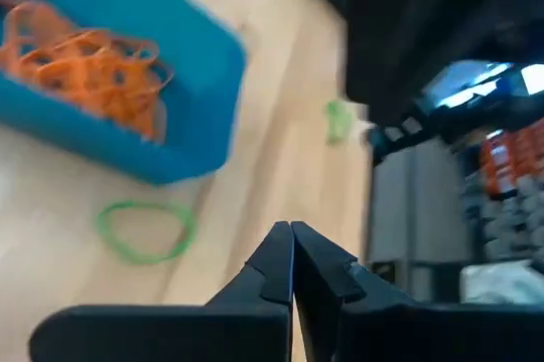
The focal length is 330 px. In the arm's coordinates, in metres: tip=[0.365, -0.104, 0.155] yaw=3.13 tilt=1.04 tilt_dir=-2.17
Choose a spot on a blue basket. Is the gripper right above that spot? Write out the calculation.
Blue basket: pixel (200, 50)
Going straight down, the gripper lands at: (111, 289)
Offset right in the image ≈ 0.019 m
Offset up in the image ≈ 0.188 m
Image right, in the arm's axes = (cos(yaw), sin(yaw)) = (cos(3.13), sin(3.13)) = (-1.000, 0.012)
Image up, in the arm's axes = (-sin(yaw), cos(yaw)) = (-0.012, -1.000)
Move = offset right × image right + offset up × image up = 0.019 × (-1.000, 0.012) + 0.188 × (-0.012, -1.000) = (-0.021, -0.188) m
New position = tip + move = (0.365, -0.104) + (-0.021, -0.188) = (0.344, -0.292) m
Length of the move = √((-0.021)² + (-0.188)²) = 0.189 m
Lined up (within 0.02 m)? 0.189 ≥ 0.02, so no
